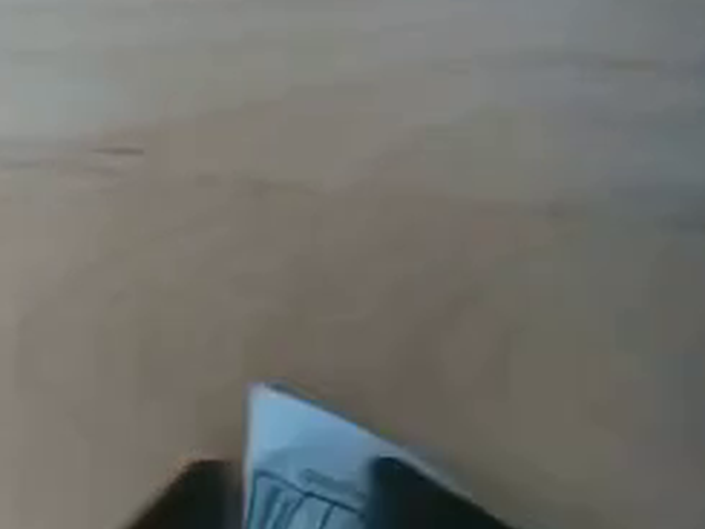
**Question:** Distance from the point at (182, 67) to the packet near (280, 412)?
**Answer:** Approximately 4.0 cm

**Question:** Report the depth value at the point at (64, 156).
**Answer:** Approximately 10.0 cm

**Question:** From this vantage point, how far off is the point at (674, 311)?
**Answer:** Approximately 11.3 cm

